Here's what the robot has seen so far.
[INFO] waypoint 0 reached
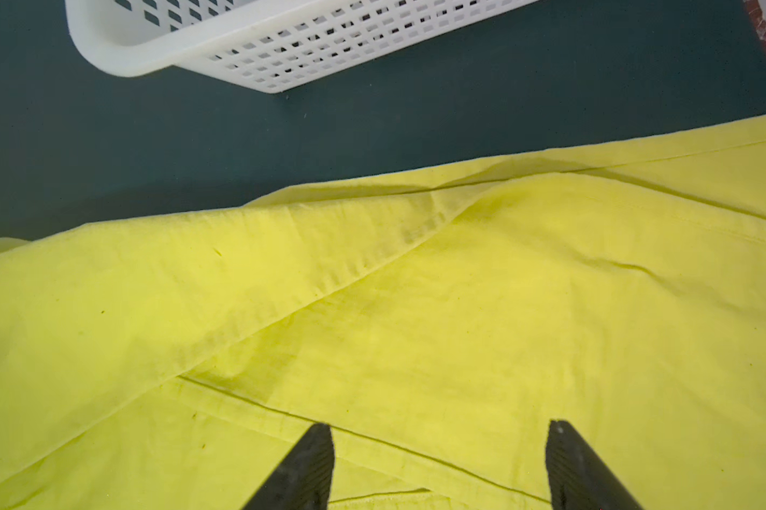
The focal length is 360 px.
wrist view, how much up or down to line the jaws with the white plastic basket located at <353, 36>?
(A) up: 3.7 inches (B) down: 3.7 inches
A
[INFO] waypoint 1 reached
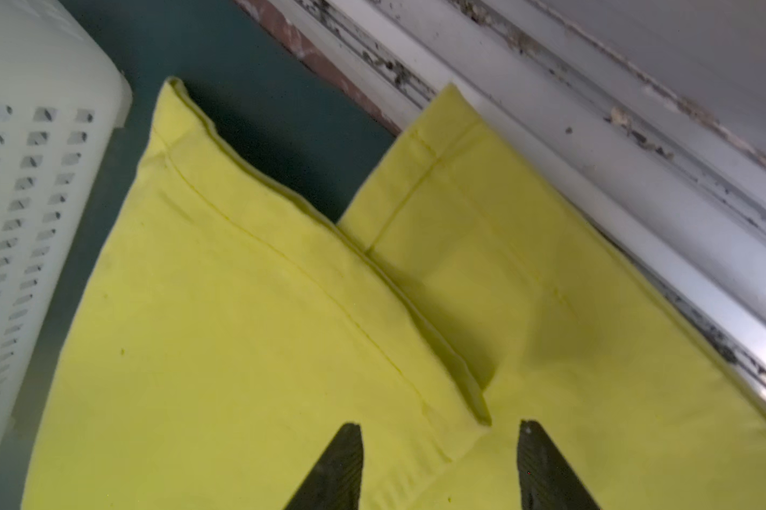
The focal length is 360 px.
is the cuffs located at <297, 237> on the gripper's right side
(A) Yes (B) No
B
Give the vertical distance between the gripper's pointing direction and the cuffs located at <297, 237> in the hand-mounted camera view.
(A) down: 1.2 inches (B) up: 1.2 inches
B
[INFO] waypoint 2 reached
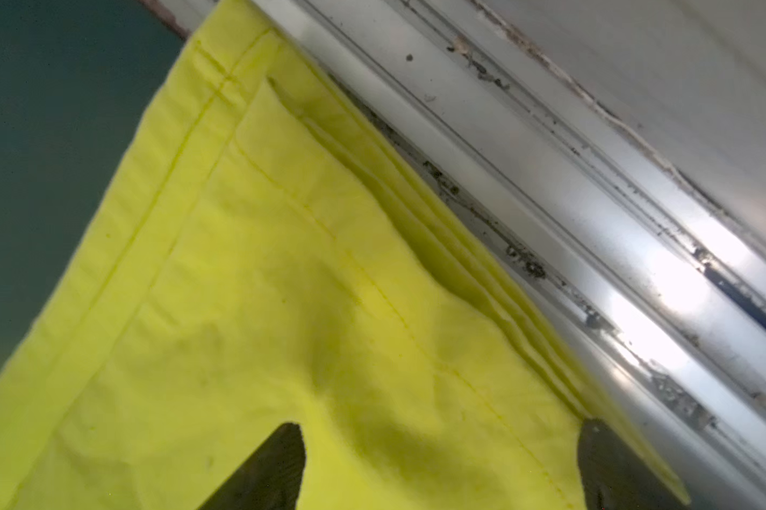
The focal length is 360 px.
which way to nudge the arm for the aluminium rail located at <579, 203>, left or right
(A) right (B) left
A
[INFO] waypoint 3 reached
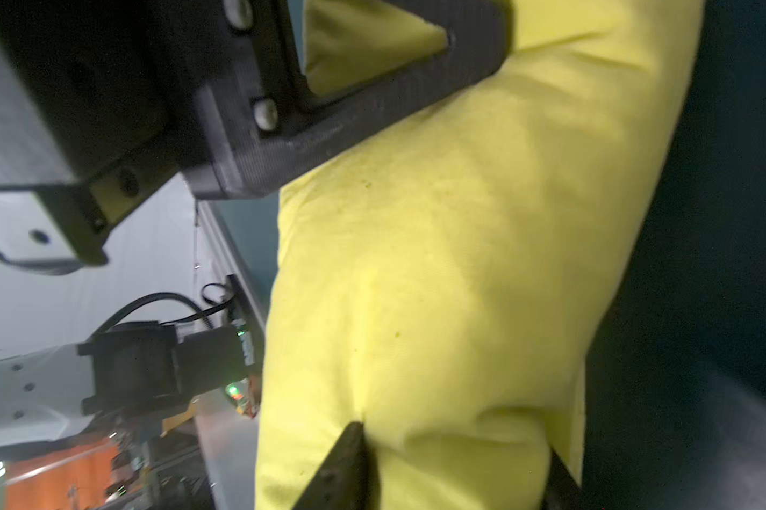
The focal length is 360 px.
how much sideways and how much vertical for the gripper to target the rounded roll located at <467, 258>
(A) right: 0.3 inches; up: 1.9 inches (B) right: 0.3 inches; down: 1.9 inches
A
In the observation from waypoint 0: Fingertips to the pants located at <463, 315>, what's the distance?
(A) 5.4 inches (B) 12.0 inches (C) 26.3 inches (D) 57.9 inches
A
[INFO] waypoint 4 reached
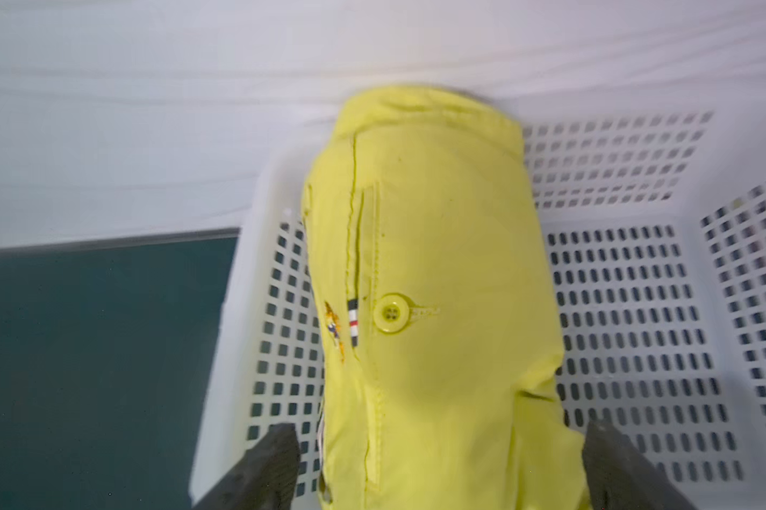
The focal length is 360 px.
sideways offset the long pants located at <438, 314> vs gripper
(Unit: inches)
right: 0.1 inches
